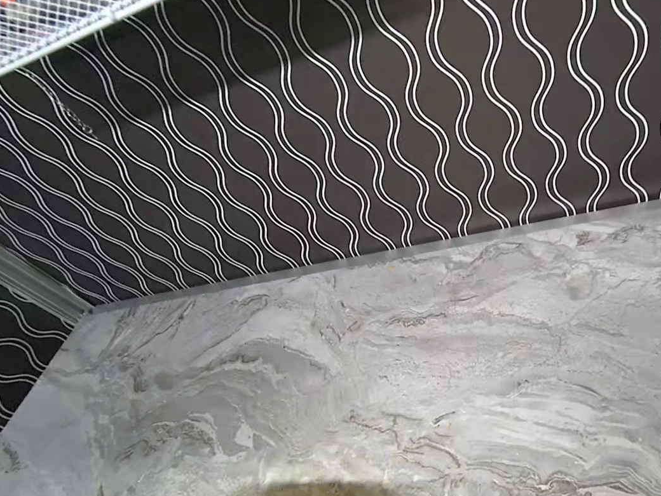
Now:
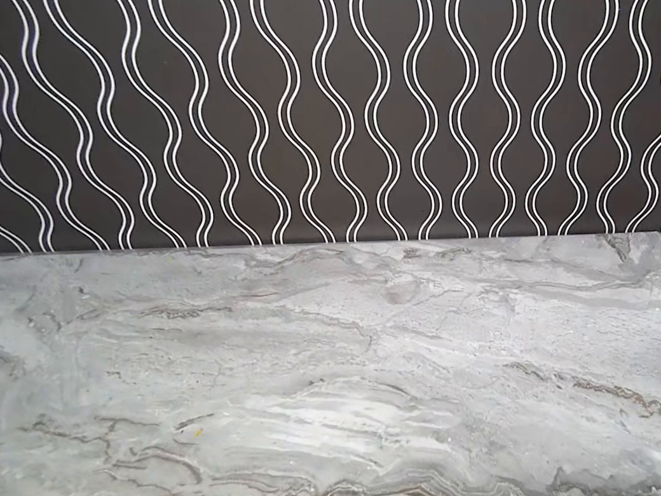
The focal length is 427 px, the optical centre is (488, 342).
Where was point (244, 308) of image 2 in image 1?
[454, 313]
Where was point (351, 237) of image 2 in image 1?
[524, 220]
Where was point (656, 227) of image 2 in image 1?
out of view
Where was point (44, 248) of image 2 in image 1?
[306, 264]
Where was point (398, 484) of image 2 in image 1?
[601, 478]
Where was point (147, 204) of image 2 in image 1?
[365, 221]
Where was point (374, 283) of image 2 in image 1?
[554, 277]
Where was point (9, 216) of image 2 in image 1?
[283, 244]
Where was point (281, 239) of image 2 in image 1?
[465, 231]
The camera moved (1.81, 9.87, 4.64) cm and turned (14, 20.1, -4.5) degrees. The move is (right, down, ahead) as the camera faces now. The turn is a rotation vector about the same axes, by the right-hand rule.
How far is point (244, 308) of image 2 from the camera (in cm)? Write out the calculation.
Match in image 1: (454, 313)
Lens distortion: small
Corrected for the turn = (454, 313) rotated by (-14, -20.1, 4.5) degrees = (288, 412)
Disparity in y = 412 − 308 = 104 px
Pixels from centre = 412 − 342 = 70 px
Depth = (focal length × move down − pixels from centre × move ahead) / disparity = (427 × 9.87 − 70 × 4.64) / 104 = (4214.49 − 324.8) / 104 = 3889.69 / 104 = 37.4 cm
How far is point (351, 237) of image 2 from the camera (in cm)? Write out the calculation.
Match in image 1: (524, 220)
Lens distortion: small, but non-square pixels can throw off triangulation
Depth ≈ 49.1 cm
